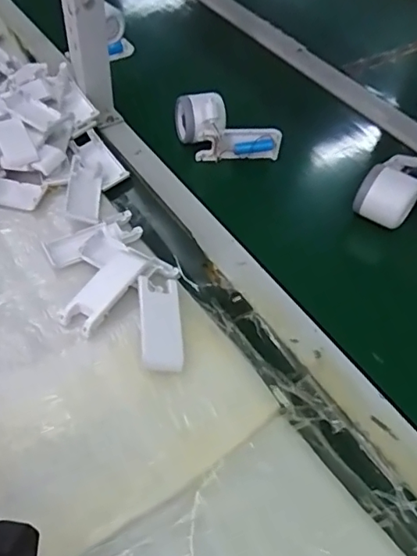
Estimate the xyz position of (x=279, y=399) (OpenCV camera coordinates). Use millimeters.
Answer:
(62, 109, 456)

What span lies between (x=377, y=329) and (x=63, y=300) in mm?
350

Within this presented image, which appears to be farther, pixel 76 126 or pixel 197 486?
pixel 76 126

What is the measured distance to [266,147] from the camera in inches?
26.84

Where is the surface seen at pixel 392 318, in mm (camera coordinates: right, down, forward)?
(204, 48, 601)

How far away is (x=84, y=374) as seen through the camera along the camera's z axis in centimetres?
44.9

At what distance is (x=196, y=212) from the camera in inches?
23.64

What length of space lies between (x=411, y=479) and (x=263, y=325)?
184 millimetres

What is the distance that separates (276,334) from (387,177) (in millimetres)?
221

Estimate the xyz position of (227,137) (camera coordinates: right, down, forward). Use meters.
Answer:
(0.021, -0.173, 0.668)

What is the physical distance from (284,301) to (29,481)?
0.296 metres

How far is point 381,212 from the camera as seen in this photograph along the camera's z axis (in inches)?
23.62

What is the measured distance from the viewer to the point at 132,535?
0.369m

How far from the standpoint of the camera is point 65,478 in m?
0.387

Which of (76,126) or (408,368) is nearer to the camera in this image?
(408,368)

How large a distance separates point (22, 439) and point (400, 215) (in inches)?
17.95

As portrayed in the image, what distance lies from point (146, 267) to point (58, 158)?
20.3cm

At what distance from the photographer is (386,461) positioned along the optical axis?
1.412 ft

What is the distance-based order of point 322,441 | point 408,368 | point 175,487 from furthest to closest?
point 408,368 > point 322,441 > point 175,487

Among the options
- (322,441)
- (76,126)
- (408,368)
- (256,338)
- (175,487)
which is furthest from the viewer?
(76,126)

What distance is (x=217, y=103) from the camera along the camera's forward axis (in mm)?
652

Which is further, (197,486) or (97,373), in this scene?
(97,373)

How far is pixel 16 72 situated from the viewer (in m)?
0.766
